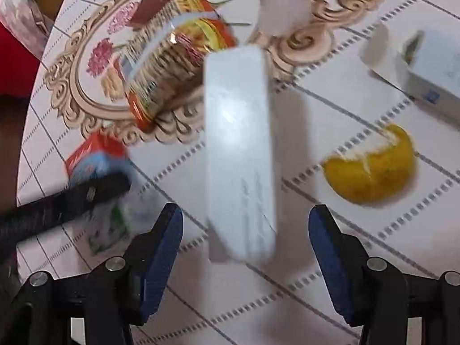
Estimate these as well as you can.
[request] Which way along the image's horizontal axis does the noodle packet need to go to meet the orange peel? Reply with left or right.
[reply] right
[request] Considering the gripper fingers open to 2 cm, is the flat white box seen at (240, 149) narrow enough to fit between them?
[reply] No
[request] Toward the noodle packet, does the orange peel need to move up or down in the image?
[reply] up
